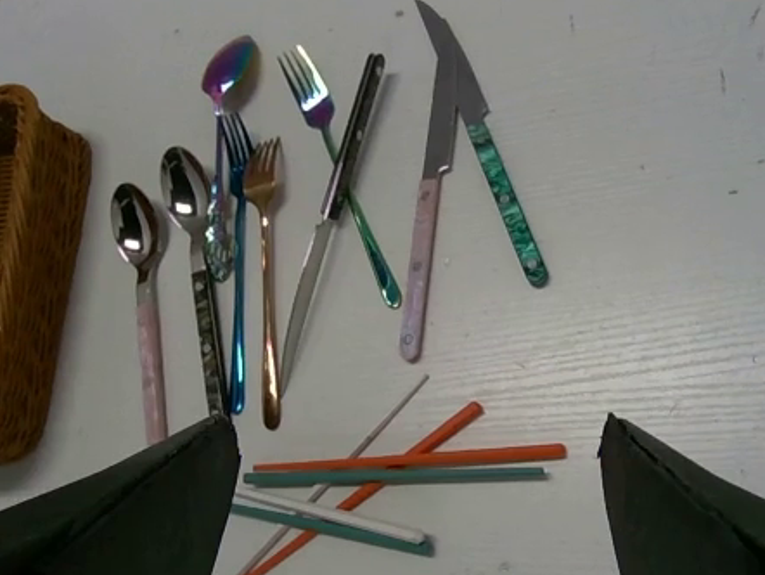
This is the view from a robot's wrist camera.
Q: remaining end effector advance to the ridged handle at 494,170? Use inches.
A: approx. 10.5 inches
Q: What's the distance between the gripper's fingertips and the spoon at 132,213? Use inches.
A: approx. 16.8 inches
Q: does the knife at 374,63 fall within 6 inches of gripper tips
A: nope
